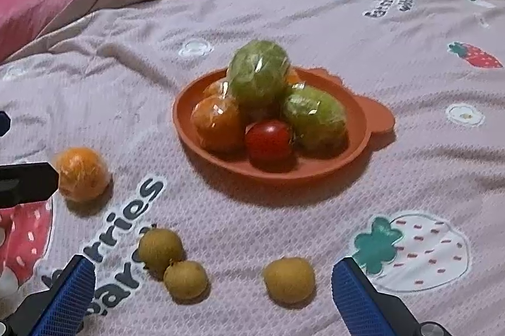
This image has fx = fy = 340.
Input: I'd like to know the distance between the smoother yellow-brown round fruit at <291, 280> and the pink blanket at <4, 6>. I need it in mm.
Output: Around 534 millimeters.
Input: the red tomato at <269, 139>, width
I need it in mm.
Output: Around 32 millimeters.
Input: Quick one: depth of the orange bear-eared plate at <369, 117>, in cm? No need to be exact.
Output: Around 22 centimeters.
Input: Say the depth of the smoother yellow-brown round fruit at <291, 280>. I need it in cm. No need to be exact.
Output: Around 16 centimeters.
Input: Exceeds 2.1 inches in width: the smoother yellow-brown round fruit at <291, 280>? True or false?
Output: False.
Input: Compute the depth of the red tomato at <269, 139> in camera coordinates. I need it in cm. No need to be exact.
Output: Around 22 centimeters.
